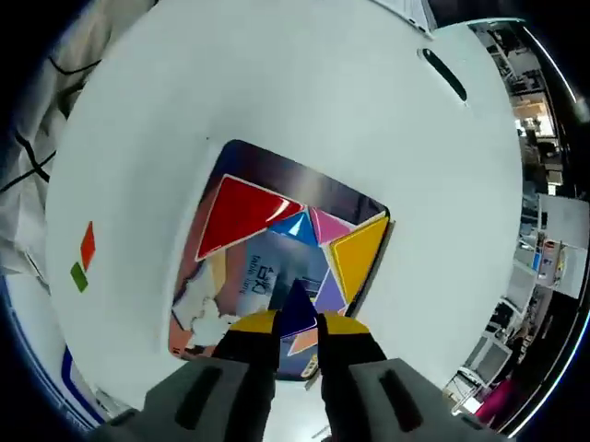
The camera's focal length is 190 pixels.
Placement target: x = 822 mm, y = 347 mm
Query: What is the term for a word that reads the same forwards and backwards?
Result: Such a word is called a palindrome.
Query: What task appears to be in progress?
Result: The gripper appears to be arranging puzzle pieces in a tray.
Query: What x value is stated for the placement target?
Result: The stated x value is 822 mm.
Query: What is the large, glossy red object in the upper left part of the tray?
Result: It is a triangular puzzle piece.
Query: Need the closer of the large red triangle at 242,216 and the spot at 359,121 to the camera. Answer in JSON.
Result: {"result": "large red triangle at 242,216"}
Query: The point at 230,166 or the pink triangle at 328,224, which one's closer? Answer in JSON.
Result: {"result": "point at 230,166"}
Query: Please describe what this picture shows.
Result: The picture shows a gripper above a white table, with a tray of colourful geometric pieces beneath it and a cluttered room in the background.
